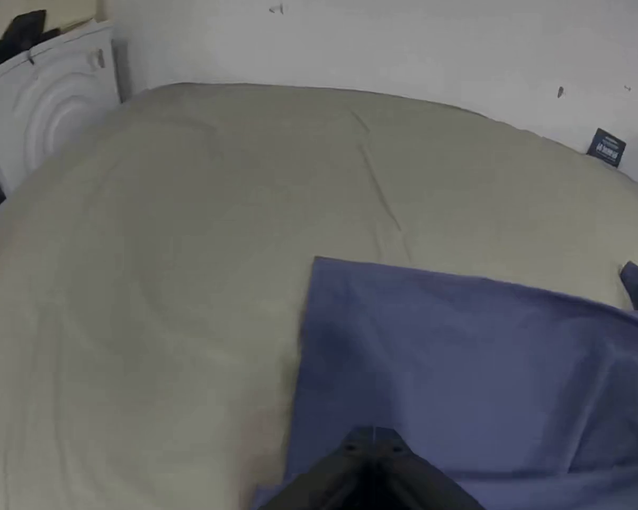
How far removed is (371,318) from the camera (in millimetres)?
236

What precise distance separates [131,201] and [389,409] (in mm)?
411

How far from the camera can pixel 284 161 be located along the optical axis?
1.425ft

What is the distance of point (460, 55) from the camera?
0.76 metres

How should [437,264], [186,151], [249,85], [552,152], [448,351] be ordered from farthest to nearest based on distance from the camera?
[249,85] > [552,152] > [186,151] > [437,264] > [448,351]

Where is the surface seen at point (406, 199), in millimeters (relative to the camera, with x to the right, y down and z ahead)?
(110, -74, 372)

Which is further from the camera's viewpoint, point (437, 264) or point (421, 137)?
point (421, 137)

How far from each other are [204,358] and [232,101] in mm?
699

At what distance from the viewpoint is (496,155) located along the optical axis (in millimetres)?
540

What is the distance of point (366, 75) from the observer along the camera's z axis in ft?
2.87

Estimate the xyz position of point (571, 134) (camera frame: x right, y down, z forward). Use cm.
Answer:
(88.5, -50.2, 79.3)

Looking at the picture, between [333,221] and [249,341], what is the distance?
16.3 cm

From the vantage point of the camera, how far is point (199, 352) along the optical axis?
0.22 metres

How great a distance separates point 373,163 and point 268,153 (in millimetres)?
161

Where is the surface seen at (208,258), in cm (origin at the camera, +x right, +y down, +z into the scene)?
(-11.0, 0.1, 29.0)

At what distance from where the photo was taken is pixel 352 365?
0.680ft

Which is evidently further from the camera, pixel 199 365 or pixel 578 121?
pixel 578 121

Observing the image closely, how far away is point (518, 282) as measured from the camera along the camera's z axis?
0.27 metres

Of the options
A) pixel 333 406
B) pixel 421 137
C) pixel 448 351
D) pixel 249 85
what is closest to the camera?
pixel 333 406

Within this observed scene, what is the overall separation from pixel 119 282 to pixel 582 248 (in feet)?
1.96

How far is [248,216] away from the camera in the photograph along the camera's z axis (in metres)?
0.34

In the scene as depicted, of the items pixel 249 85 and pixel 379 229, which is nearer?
pixel 379 229

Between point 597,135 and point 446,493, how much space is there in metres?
1.33
